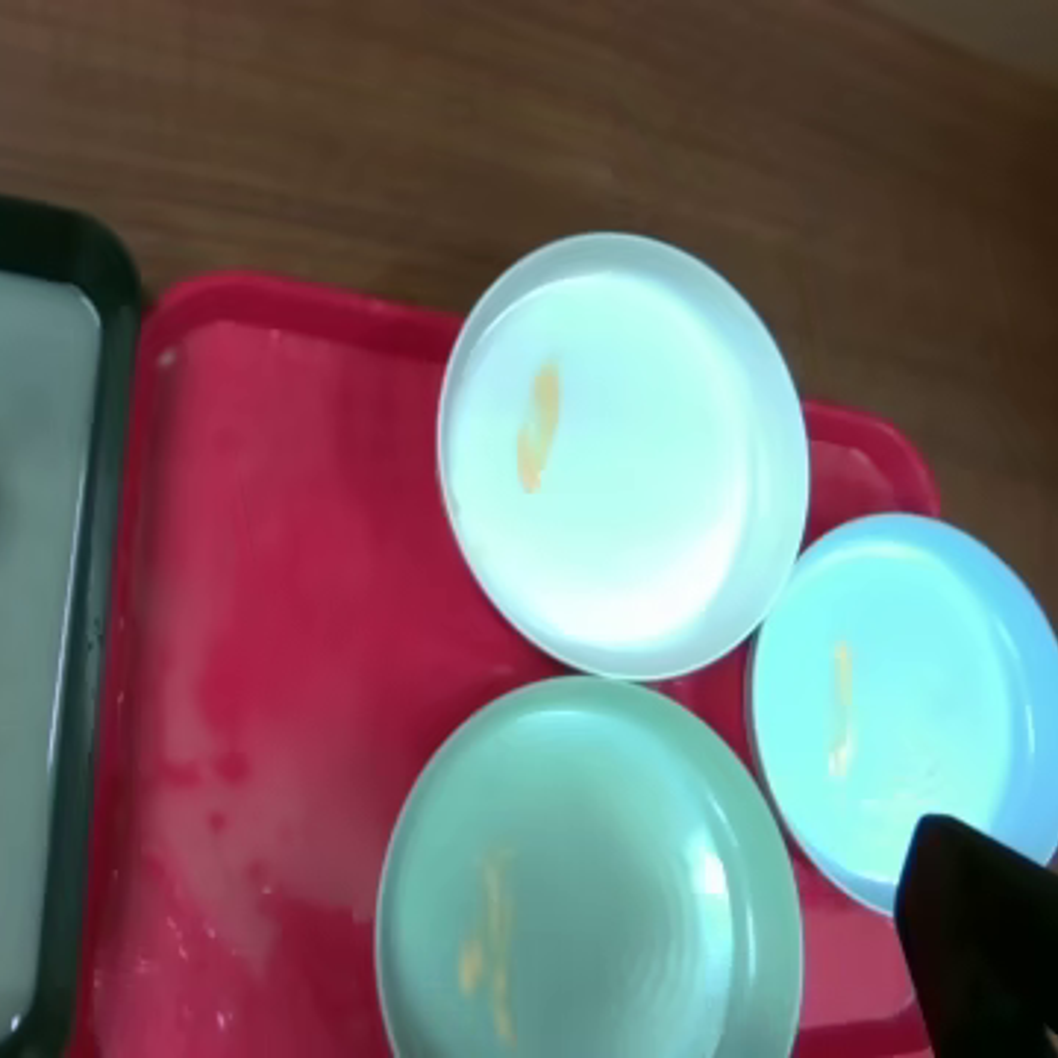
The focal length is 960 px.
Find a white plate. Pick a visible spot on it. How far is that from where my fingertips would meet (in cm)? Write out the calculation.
Where the fingertips would meet: at (414, 869), depth ≈ 9.5 cm
White plate: at (621, 439), depth ≈ 42.3 cm
Forward = object depth - fingertip depth = 42.3 - 9.5 = 32.8 cm
Right of the fingertips ≈ 8.8 cm
Down from the fingertips ≈ -7.5 cm
Distance = √(forward² + right² + down²) = √(32.8² + 8.8² + (-7.5)²) = 34.8 cm
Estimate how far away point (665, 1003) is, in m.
0.375
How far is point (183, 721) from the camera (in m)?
0.330
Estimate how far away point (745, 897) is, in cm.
39.3
